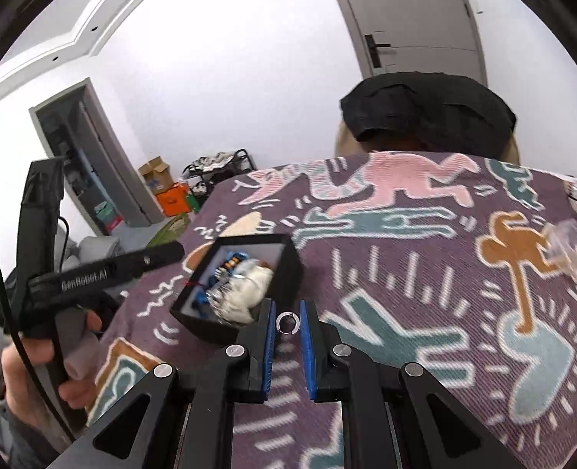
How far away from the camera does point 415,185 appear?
34.4 centimetres

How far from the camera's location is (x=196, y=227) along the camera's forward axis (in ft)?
1.467

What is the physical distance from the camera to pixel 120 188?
2.301 m

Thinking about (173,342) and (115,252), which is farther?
(115,252)

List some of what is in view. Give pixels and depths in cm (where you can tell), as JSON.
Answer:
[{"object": "box", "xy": [286, 265], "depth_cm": 23.1}, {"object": "small silver ring", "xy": [287, 322]}]

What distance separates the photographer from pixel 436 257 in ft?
0.756

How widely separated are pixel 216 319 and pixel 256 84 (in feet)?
5.658

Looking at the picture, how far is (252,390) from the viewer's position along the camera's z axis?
6.3cm

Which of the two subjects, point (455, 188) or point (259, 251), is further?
point (455, 188)

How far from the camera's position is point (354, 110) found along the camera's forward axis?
0.533 meters

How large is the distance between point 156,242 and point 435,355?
2.545 m

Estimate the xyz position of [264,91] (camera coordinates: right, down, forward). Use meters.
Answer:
(-0.172, -1.046, 1.494)

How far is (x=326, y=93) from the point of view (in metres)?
1.391

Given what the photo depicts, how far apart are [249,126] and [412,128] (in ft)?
4.935

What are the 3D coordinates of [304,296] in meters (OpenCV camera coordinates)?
(0.018, 0.067, 0.251)

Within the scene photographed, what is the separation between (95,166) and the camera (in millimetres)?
2153

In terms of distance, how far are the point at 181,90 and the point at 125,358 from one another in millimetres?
2094

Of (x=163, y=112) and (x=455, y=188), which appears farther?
(x=163, y=112)
